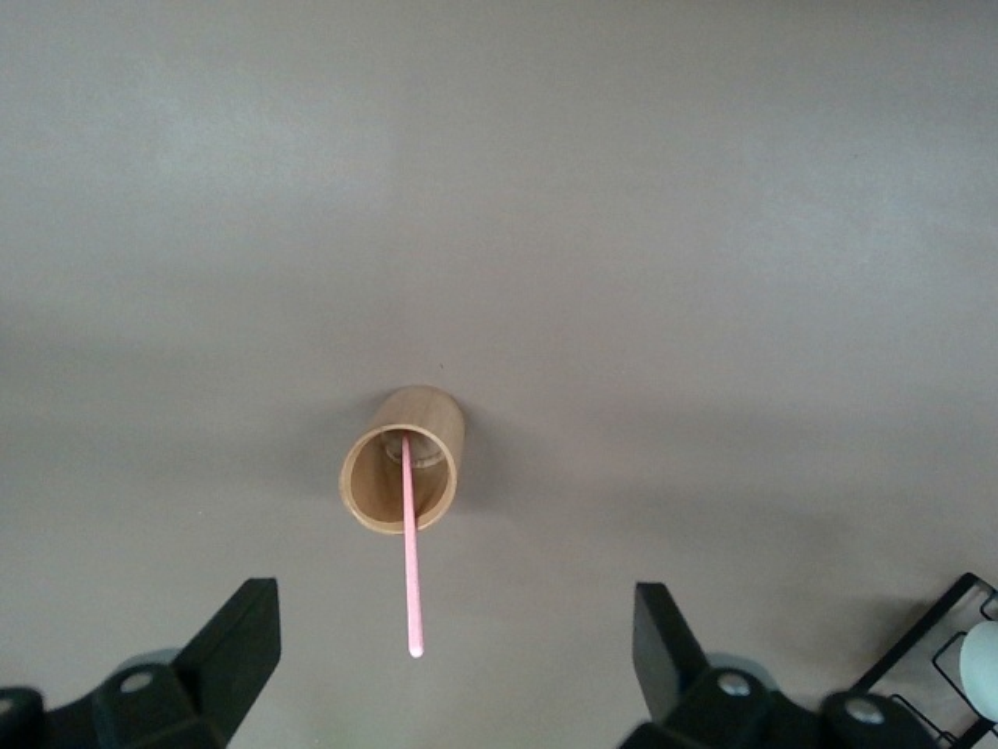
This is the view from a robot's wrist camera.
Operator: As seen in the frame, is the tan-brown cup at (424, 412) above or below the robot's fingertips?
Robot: above
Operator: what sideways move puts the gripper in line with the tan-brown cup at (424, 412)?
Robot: left: 4.5 centimetres
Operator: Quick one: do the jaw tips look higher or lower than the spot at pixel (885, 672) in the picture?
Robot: higher
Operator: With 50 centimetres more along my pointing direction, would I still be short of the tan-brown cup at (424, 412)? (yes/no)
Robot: no
